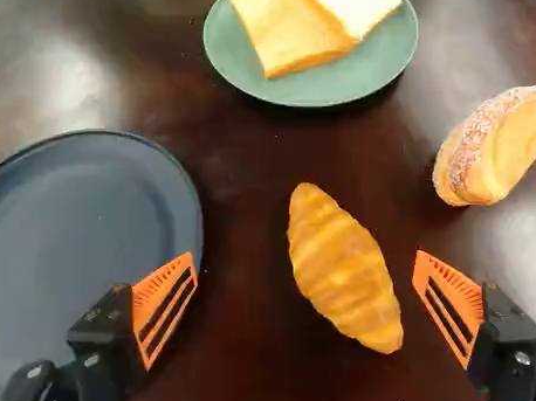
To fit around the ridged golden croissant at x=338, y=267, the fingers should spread 2.6 inches.
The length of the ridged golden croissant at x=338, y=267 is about 4.6 inches.
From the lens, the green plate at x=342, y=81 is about 12.3 inches away.
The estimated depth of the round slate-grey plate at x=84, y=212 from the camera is 10.1 inches.
